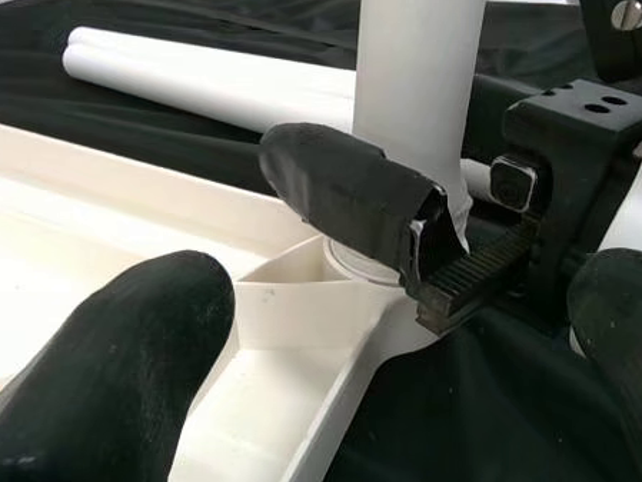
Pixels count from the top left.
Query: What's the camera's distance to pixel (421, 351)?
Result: 0.22 m
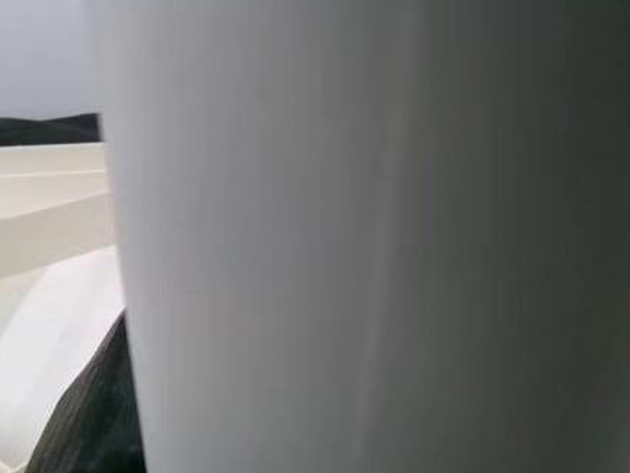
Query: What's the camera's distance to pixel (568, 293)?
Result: 0.05 m
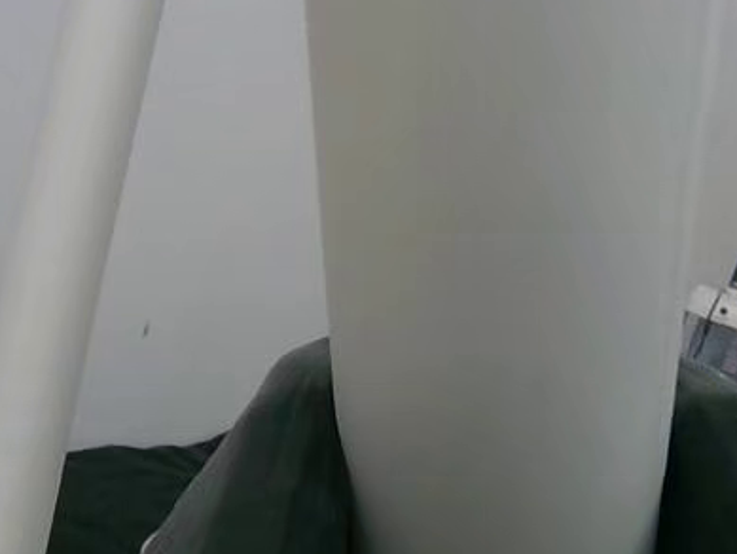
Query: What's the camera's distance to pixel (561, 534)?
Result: 0.06 m
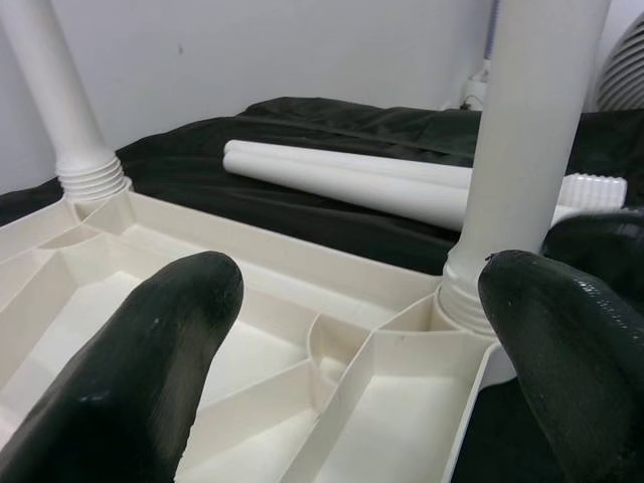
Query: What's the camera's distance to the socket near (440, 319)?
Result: 0.24 m
